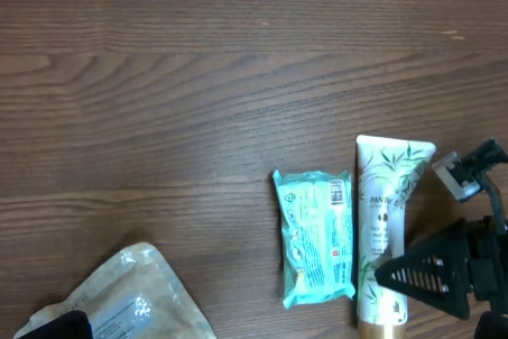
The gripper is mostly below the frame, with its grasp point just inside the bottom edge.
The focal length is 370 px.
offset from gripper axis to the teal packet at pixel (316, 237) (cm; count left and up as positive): -3.8, -11.2
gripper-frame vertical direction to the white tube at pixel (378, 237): down
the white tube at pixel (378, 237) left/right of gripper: right
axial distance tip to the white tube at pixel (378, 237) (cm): 22.6
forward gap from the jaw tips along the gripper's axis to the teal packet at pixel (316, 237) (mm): 230
